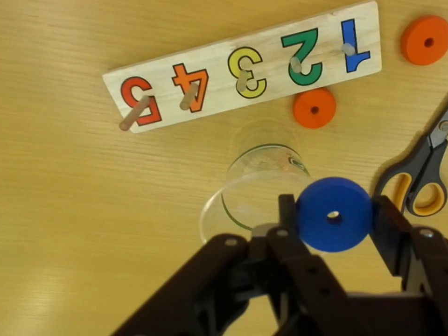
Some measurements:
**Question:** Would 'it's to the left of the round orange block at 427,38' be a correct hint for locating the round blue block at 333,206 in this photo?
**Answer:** Yes

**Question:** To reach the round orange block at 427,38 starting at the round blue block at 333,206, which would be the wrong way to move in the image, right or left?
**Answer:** Left

